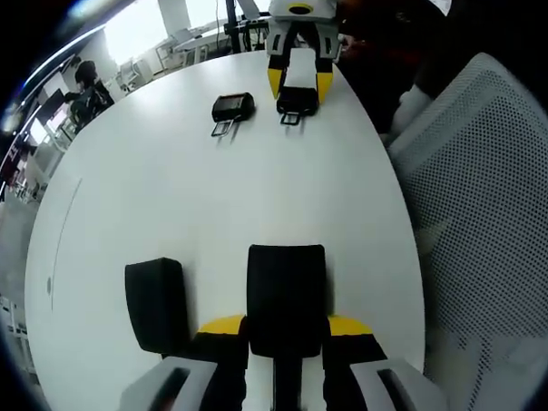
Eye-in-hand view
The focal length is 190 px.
The spot at pixel column 330, row 269 or the spot at pixel column 243, row 144, farther from camera?
A. the spot at pixel column 330, row 269
B. the spot at pixel column 243, row 144
Answer: B
how far away is the spot at pixel column 414, row 209 from the camera in this shot
A. 16.5 centimetres
B. 31.6 centimetres
Answer: A
The spot at pixel column 202, row 104 is how far from the camera?
A. 17.0 centimetres
B. 27.1 centimetres
Answer: B
is the spot at pixel column 421, row 288 closer than 25 centimetres to the camera
A. Yes
B. No
Answer: A
Less than 10 centimetres from the camera: is that where the spot at pixel column 165, row 185 is?
A. No
B. Yes
Answer: A
